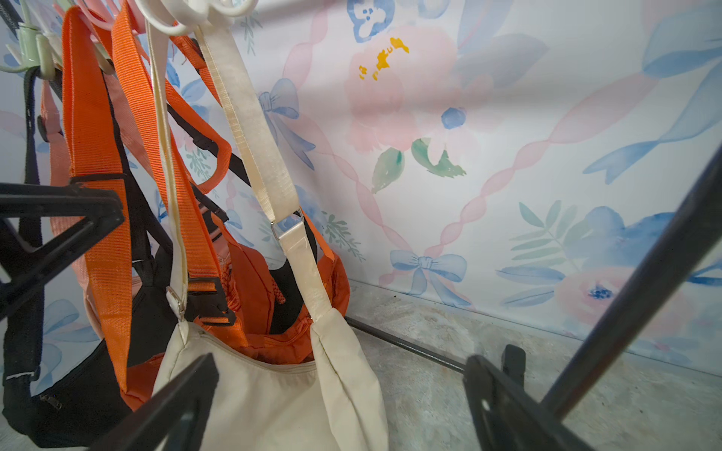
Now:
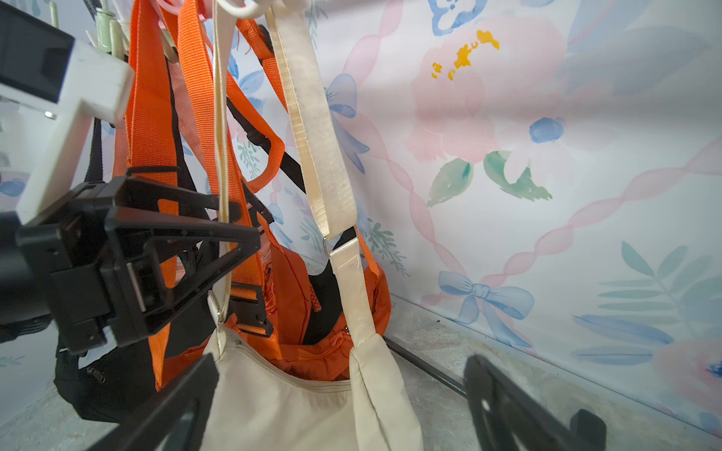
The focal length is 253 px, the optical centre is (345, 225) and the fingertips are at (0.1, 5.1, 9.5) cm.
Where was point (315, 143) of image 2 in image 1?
[252, 139]
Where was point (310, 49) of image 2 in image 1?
[239, 59]
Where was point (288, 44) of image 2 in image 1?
[218, 56]
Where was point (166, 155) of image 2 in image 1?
[111, 162]
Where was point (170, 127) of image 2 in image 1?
[112, 135]
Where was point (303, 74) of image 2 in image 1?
[234, 81]
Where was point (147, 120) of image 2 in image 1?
[88, 130]
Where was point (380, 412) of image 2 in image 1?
[342, 375]
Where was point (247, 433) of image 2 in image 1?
[219, 416]
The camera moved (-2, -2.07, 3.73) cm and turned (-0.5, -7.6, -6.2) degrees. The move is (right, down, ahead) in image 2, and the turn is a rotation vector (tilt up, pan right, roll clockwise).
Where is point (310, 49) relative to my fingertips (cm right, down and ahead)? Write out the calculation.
Same point in image 1: (239, 59)
Lens distortion: small, but non-square pixels can throw off triangulation
Estimated depth ~ 16.7 cm
Right of the camera ~ -2.3 cm
Down from the camera ~ -10.9 cm
Offset = (right, down, depth) - fingertips = (-2.3, -10.9, 16.7) - (0.1, 5.1, 9.5) = (-2.4, -16.0, 7.2) cm
Would the fingertips close on that exact spot? no
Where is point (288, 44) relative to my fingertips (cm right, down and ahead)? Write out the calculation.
Same point in image 1: (218, 56)
Lens distortion: small, but non-square pixels can throw off triangulation
Estimated depth ~ 15.7 cm
Right of the camera ~ -3.5 cm
Down from the camera ~ -10.5 cm
Offset = (right, down, depth) - fingertips = (-3.5, -10.5, 15.7) - (0.1, 5.1, 9.5) = (-3.6, -15.6, 6.2) cm
Would the fingertips close on that exact spot? no
